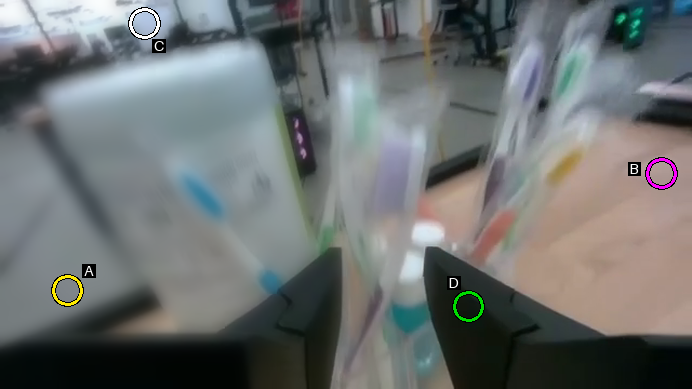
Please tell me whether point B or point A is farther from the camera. point A
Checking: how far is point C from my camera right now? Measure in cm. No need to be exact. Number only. 321
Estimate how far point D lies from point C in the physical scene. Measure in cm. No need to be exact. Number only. 402
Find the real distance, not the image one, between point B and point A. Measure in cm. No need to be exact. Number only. 232
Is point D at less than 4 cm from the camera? No
